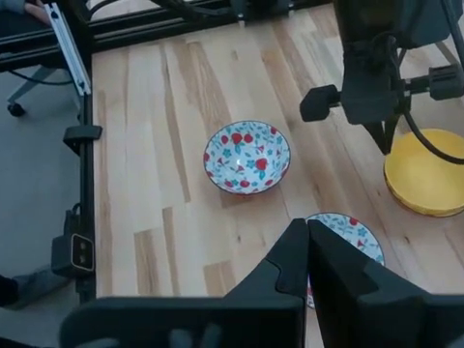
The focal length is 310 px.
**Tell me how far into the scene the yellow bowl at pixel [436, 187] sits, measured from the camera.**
Around 17.0in.

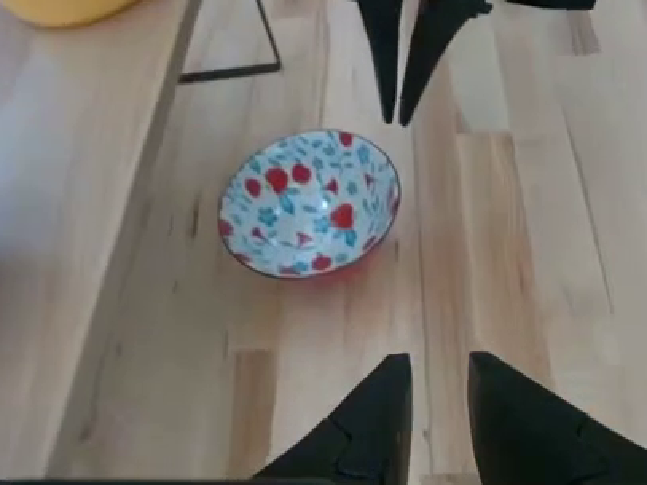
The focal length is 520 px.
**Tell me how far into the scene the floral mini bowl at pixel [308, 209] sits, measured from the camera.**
Around 15.1in.

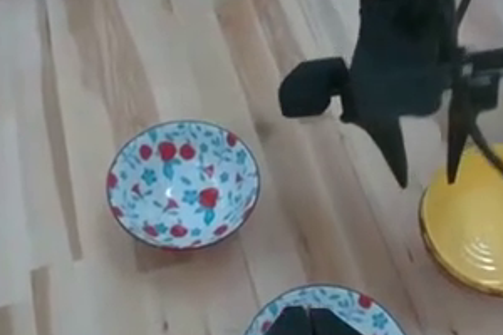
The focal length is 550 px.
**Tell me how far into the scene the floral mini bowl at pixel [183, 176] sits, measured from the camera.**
Around 19.0in.

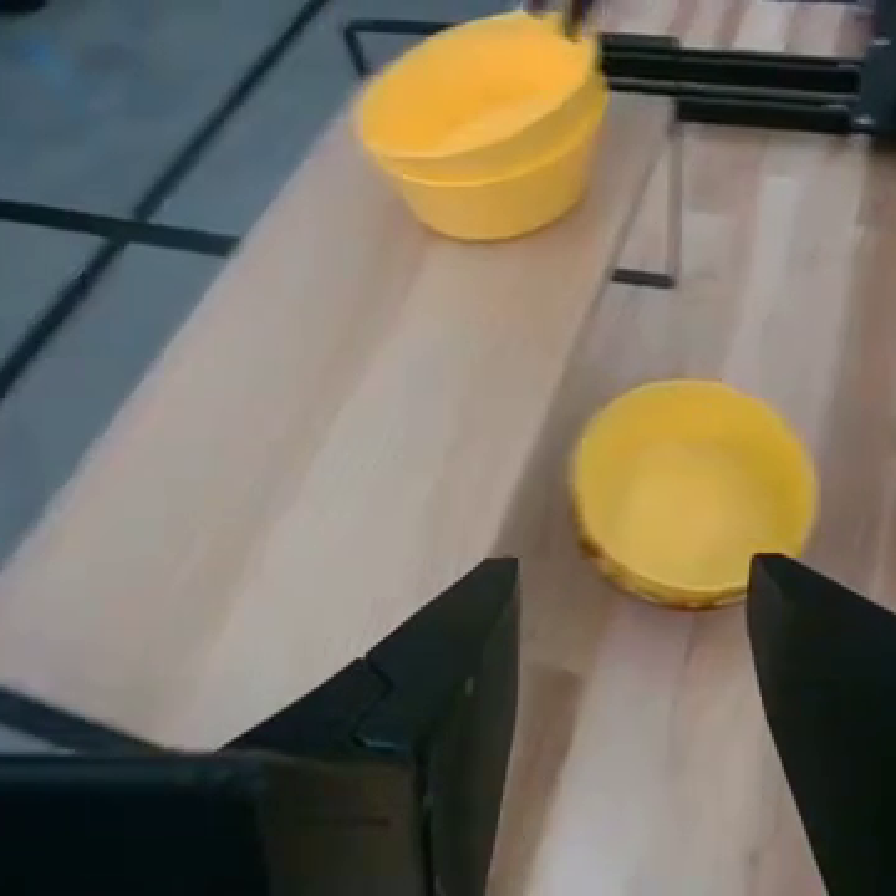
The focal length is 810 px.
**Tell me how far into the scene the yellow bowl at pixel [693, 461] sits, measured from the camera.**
Around 17.7in.

